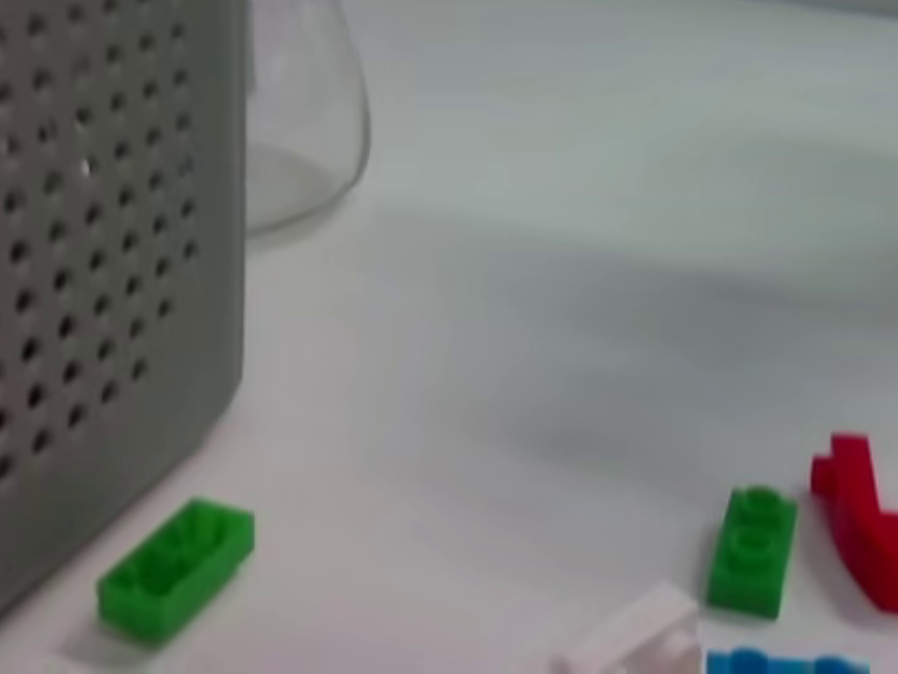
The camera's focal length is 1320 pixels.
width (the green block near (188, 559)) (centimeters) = 1.8
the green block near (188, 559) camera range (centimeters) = 27.4
